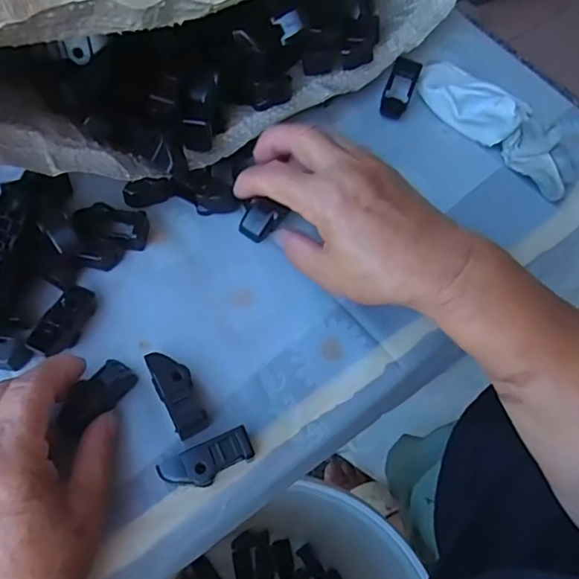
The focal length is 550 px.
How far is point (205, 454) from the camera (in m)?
0.283
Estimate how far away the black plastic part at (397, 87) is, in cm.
44.9
